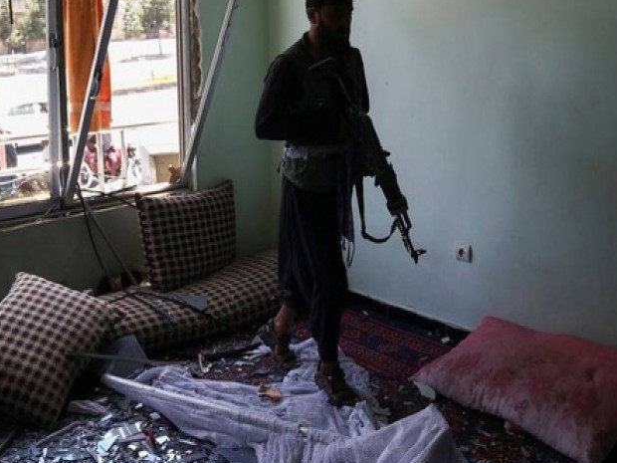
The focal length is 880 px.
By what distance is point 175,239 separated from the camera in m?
4.48

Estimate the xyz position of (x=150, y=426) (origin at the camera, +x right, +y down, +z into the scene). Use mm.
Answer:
(-618, 764, 3449)

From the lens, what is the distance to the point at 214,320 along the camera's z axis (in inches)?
166

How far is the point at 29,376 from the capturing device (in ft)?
11.2

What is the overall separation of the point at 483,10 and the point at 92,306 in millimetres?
2140

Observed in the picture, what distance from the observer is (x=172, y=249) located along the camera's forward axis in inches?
176

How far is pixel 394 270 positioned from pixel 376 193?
1.31 feet

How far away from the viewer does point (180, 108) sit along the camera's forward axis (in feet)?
15.5

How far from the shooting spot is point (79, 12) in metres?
4.12

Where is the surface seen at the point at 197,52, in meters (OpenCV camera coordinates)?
(-0.59, -0.96, 4.67)

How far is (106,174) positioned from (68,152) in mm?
282

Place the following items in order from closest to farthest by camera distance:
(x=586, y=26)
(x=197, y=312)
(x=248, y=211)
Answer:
1. (x=586, y=26)
2. (x=197, y=312)
3. (x=248, y=211)

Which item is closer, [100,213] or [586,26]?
[586,26]

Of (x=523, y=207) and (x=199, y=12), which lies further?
(x=199, y=12)

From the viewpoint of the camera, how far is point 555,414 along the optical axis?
3.25 meters

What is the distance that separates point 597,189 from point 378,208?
125 cm

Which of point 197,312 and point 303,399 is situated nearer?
point 303,399

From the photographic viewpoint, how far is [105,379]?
3704mm

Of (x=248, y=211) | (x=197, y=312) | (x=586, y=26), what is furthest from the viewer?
(x=248, y=211)

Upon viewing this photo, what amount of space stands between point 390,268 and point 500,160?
905mm

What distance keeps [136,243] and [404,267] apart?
1.42 meters

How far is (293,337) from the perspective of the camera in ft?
14.0

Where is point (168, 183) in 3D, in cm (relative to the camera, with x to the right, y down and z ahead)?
(-76, -26, 478)
